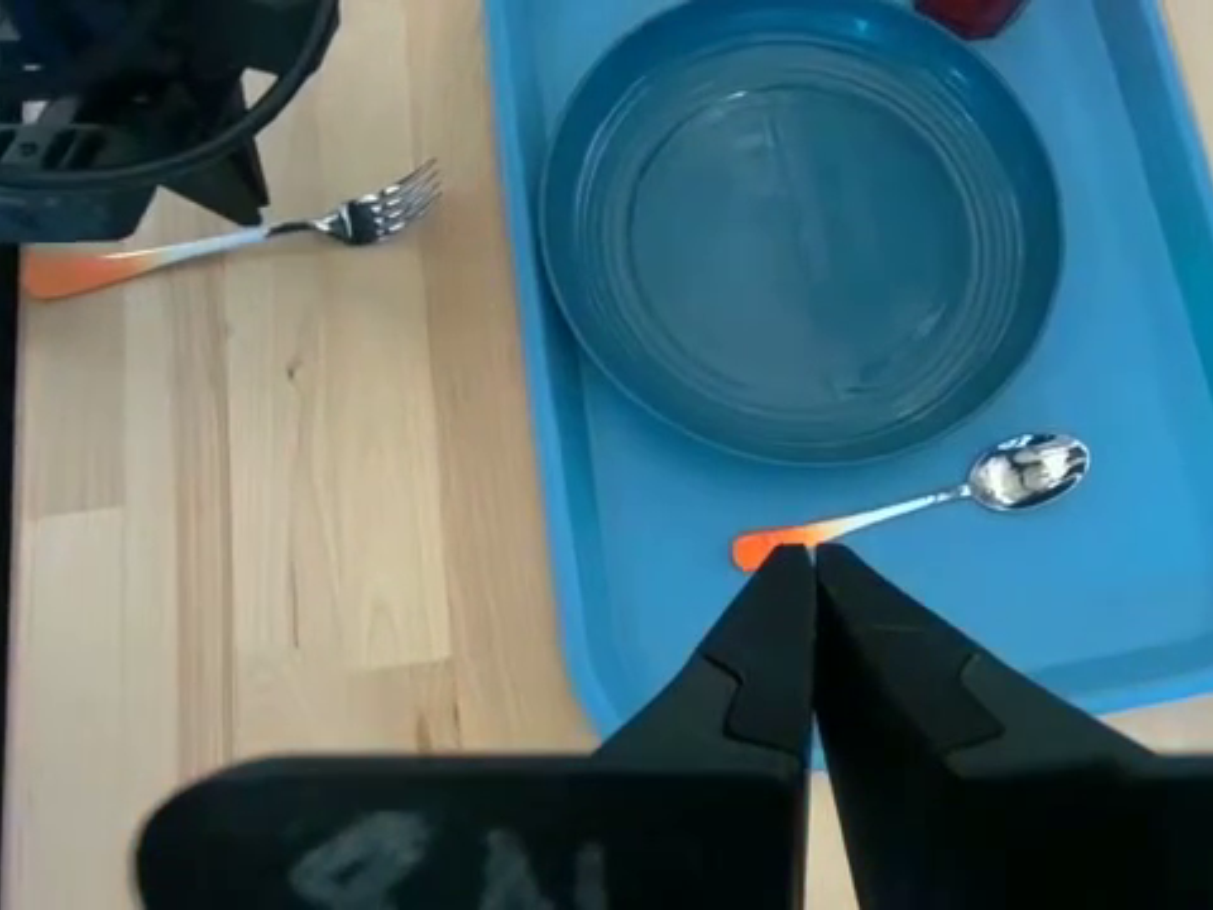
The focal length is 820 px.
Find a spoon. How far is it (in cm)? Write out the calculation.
Location: (1029, 468)
Endpoints: (739, 567), (1086, 451)
Apparent span = √((1086 − 739)² + (567 − 451)²) = 366 px
Actual span ≈ 17.4 cm
Depth = focal length × actual span / apparent span = 820 × 17.4 / 366 = 39.0 cm
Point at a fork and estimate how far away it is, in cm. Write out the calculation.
Location: (377, 216)
Endpoints: (23, 286), (438, 194)
Apparent span = √((438 − 23)² + (286 − 194)²) = 425 px
Actual span ≈ 19.5 cm
Depth = focal length × actual span / apparent span = 820 × 19.5 / 425 = 37.6 cm
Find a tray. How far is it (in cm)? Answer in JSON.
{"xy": [1140, 592], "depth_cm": 39.1}
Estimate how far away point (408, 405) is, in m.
0.384
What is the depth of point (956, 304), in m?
0.403
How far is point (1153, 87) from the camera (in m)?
0.428
